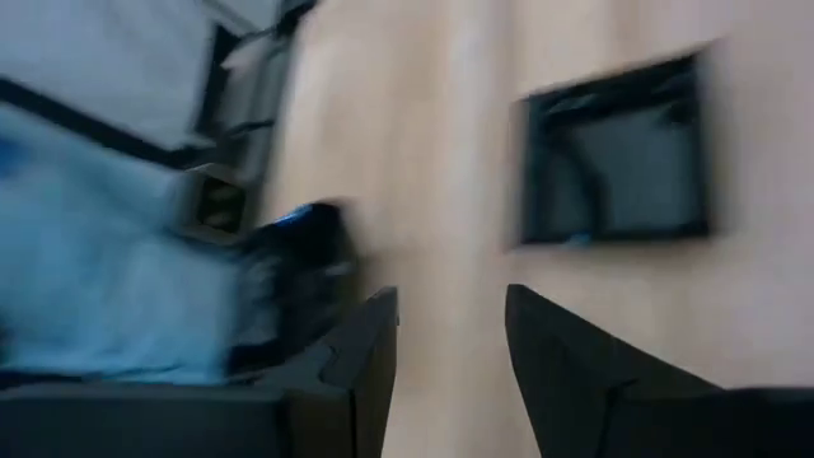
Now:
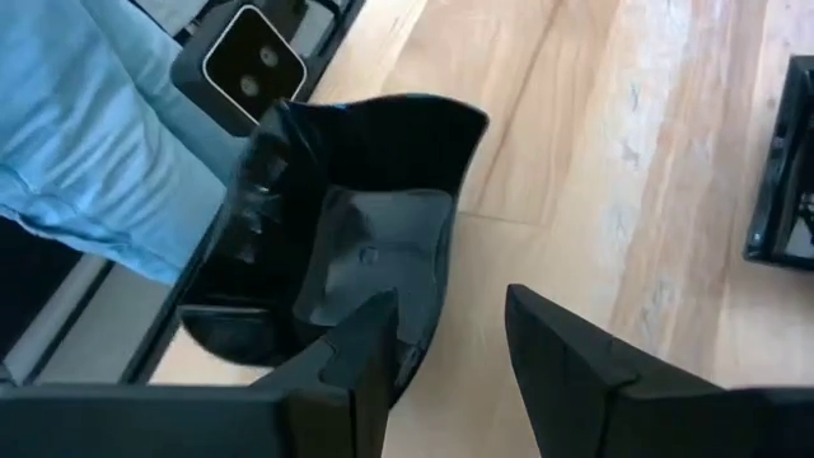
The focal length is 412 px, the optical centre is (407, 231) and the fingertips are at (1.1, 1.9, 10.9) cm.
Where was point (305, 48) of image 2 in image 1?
[250, 174]
